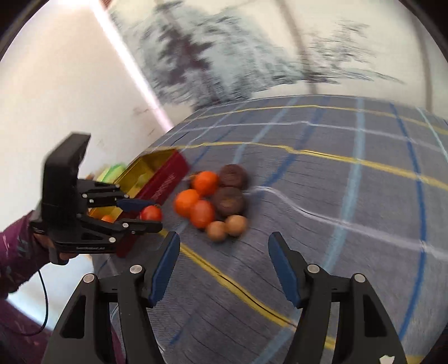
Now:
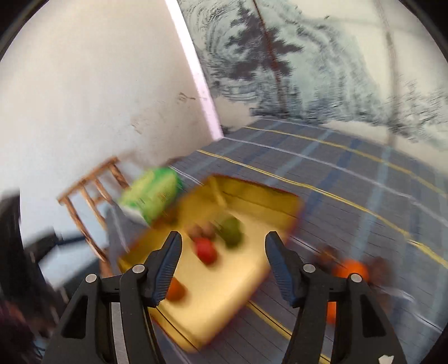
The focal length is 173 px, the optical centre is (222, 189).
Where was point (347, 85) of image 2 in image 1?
[257, 59]
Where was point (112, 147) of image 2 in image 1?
[86, 168]
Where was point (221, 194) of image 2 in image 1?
[150, 168]
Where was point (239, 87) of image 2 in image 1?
[178, 91]
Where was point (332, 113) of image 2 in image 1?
[253, 87]
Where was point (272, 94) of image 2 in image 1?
[203, 88]
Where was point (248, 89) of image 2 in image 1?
[184, 90]
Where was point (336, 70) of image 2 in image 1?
[244, 50]
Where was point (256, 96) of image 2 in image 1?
[192, 94]
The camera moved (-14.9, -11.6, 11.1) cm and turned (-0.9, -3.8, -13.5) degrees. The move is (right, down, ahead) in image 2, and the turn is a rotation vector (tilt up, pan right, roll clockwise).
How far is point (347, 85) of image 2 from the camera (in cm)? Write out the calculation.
Same point in image 1: (257, 59)
Lens distortion: too large to triangulate
Estimated depth ≈ 40.6 cm
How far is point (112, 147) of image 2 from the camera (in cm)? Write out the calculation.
Same point in image 1: (86, 168)
Lens distortion: too large to triangulate
Estimated depth ≈ 80.9 cm
